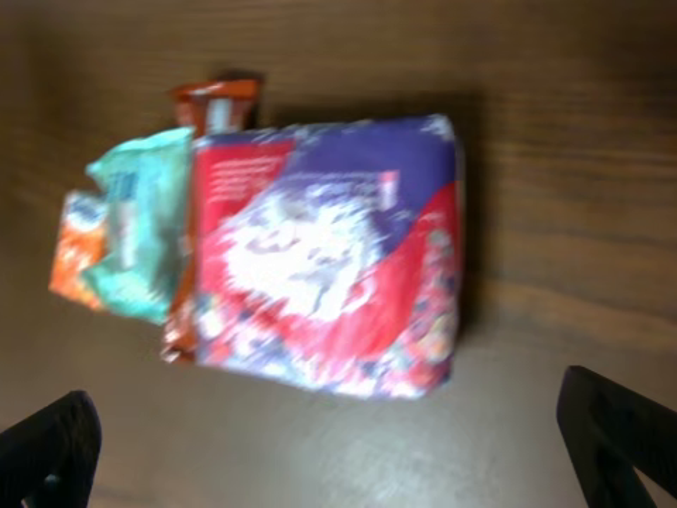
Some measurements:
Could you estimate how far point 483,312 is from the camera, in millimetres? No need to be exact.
approximately 232 millimetres
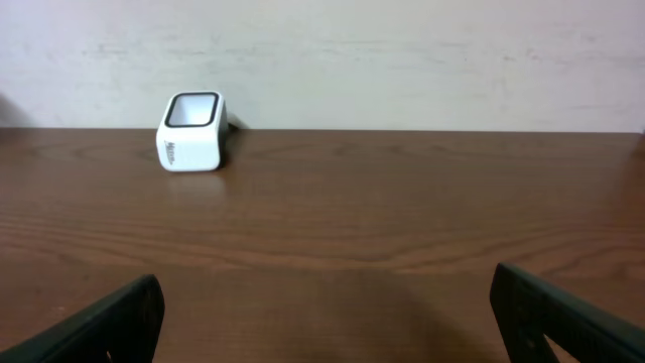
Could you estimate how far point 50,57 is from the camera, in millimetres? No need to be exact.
approximately 563 millimetres
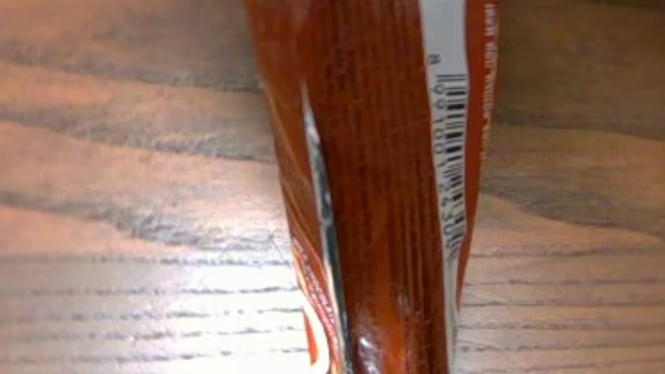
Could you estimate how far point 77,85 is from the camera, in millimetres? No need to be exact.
approximately 119 millimetres
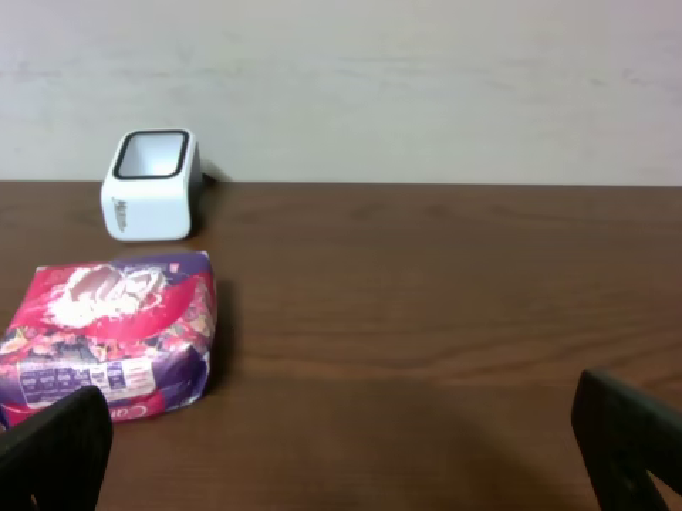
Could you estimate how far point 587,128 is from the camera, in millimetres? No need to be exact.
approximately 564 millimetres
